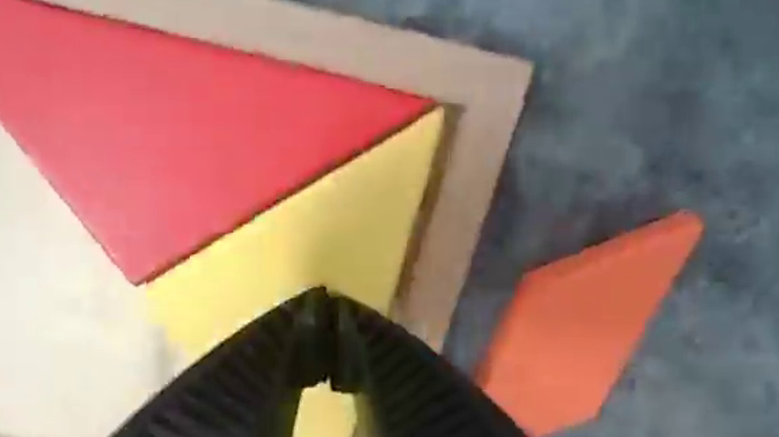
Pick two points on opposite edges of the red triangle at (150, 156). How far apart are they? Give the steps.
Real span ≈ 4.8 cm
Endpoints: (123, 270), (180, 38)
Span in pixels = sqrt((180 - 123)^2 + (270 - 38)^2) = 239 px
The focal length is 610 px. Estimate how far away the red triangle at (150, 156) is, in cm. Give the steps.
Depth = focal length * real span / span in pixels = 610 * 4.8 / 239 = 12.3 cm
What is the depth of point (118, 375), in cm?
13.8
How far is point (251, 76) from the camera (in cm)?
11.2
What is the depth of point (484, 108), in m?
0.112
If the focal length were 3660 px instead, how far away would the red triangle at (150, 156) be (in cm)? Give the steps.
Depth = focal length * real span / span in pixels = 3660 * 4.8 / 239 = 73.5 cm
